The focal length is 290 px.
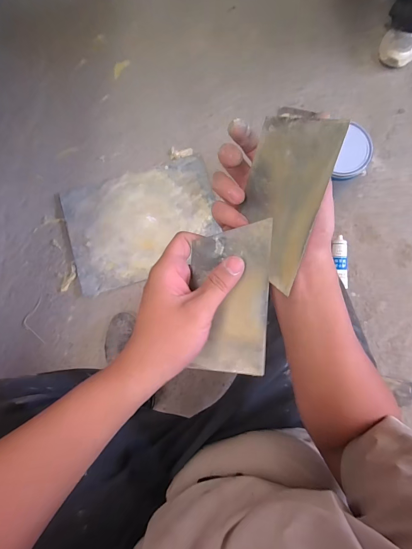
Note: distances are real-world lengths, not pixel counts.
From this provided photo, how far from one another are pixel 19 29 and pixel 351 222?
1214 mm

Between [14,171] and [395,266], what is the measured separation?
3.986 feet

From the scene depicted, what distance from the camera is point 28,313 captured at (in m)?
0.86

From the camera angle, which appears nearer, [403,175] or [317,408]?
[317,408]

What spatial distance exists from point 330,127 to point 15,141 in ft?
3.42

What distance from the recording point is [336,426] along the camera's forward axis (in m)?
0.32

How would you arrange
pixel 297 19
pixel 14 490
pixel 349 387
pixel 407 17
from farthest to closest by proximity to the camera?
pixel 297 19
pixel 407 17
pixel 349 387
pixel 14 490

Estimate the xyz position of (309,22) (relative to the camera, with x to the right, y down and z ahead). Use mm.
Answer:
(341, -835, 947)

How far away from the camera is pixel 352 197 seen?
2.842ft

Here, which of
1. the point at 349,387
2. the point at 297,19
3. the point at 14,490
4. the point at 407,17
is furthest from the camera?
the point at 297,19

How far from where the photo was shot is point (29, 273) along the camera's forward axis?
2.873 feet

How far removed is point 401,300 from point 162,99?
3.201 ft

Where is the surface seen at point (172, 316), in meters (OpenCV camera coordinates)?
(-0.027, 0.034, 0.235)

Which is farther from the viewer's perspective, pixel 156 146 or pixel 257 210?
pixel 156 146

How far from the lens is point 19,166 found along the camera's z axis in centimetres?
91.5

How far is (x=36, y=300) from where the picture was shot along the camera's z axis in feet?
2.82

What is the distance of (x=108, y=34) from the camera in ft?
3.11

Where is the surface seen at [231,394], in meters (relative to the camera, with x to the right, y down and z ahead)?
(0.042, 0.200, 0.475)

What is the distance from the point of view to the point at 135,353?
0.784 ft

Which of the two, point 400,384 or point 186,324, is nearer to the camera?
point 186,324

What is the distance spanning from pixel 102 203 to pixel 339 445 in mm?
831

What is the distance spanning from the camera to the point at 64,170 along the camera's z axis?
89.2 cm

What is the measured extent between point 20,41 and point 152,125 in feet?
1.62
